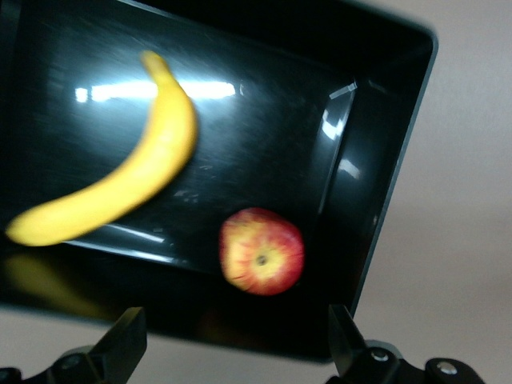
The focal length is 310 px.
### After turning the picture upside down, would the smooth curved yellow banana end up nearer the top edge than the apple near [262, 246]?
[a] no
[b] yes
a

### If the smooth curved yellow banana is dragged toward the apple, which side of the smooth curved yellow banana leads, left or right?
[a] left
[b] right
b

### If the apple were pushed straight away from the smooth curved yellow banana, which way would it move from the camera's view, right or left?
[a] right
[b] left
a

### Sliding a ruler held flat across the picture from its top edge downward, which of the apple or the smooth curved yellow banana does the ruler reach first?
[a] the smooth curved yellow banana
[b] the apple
a

